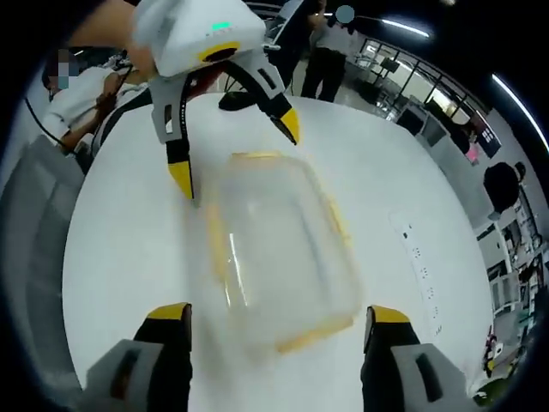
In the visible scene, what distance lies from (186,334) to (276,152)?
0.956 ft

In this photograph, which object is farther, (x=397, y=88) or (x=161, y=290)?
(x=397, y=88)

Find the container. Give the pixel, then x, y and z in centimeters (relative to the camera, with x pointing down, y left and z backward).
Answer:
(279, 249), at (3.6, -0.4, -21.0)

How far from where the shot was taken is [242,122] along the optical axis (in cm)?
33.4

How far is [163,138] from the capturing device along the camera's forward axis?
125mm

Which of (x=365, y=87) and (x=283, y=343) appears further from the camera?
(x=365, y=87)

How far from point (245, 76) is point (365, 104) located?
12.698 ft

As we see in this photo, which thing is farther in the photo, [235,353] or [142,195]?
[142,195]

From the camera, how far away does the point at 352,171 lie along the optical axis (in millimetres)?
320

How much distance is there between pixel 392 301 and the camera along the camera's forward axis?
0.199m

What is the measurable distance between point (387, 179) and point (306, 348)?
0.361 metres

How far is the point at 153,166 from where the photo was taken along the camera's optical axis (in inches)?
9.24

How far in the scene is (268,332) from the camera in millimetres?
159

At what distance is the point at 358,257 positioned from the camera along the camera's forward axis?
22.6cm

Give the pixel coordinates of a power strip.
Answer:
(419, 262)

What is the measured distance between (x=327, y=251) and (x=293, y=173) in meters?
0.131

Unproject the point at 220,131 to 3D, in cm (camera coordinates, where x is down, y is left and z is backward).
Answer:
(-16.5, 10.6, -30.3)

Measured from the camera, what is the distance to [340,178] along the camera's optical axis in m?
0.300

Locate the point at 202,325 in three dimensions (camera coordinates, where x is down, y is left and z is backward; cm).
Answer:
(10.9, 7.5, -14.9)
